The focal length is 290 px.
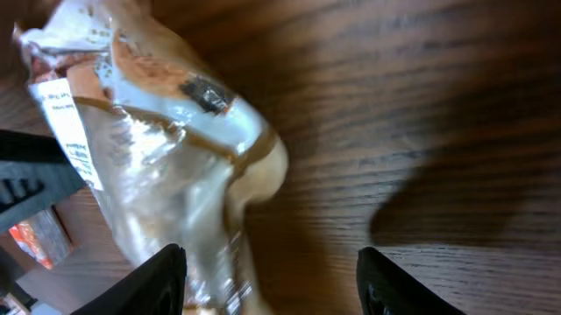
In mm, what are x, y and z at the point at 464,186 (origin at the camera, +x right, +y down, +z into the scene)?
(49, 8, 74)

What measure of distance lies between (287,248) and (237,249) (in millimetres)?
22

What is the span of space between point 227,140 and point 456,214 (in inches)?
2.77

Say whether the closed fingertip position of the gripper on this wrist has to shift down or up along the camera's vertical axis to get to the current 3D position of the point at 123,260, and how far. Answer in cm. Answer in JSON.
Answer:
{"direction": "down", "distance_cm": 5.4}

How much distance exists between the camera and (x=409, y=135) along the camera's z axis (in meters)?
0.073

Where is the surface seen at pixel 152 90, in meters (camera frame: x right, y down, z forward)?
(-0.040, -0.021, 0.090)

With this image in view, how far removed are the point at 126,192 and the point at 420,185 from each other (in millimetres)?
103

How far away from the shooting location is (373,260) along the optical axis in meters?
0.082

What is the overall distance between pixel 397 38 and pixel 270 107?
0.133 feet

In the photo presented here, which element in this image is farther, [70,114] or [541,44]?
[70,114]

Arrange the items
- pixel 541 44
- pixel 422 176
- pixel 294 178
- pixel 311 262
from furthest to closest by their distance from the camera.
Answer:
pixel 311 262, pixel 294 178, pixel 422 176, pixel 541 44

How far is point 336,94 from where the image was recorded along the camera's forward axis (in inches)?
3.02

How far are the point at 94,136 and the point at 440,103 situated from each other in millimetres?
112

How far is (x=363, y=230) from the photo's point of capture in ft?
0.320

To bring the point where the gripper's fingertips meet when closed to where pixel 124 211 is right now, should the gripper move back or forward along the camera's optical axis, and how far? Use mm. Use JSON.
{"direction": "forward", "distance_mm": 19}

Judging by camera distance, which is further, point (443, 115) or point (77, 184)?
point (77, 184)

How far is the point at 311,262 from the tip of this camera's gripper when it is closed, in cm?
3.1

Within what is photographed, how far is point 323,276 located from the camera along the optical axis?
121 mm

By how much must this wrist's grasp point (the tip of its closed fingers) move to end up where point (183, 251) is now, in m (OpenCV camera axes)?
(-0.030, -0.004, -0.004)

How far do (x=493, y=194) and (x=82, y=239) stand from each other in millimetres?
313

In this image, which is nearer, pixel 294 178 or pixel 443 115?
pixel 443 115

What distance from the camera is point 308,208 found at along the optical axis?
10.4cm

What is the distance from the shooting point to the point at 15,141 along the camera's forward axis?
0.119 meters

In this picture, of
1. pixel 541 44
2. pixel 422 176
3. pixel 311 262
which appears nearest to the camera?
pixel 541 44

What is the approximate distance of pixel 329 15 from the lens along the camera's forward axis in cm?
6.7

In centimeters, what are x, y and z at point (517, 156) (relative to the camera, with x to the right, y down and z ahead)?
(5.5, 0.0, 6.5)

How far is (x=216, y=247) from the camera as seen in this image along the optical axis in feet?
0.380
